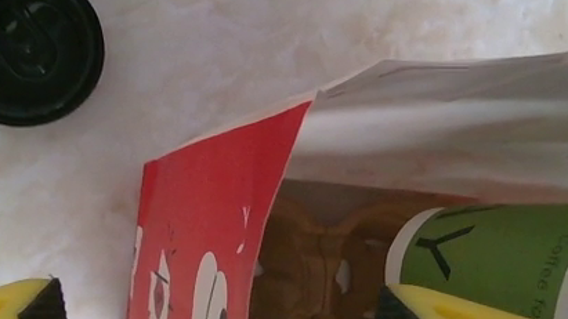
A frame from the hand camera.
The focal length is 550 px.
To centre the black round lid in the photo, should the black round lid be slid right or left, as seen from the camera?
right
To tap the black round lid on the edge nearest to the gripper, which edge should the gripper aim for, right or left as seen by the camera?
right
